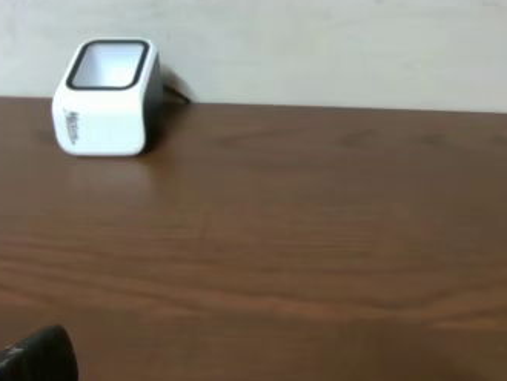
<question>How far off is the white box-shaped scanner from whoever took this picture? No need to be exact. Write numbers in words.</question>
<answer>forty-seven centimetres</answer>
<question>open gripper how much for the white box-shaped scanner? No need to be exact. Write numbers in words.</question>
<answer>nine centimetres</answer>
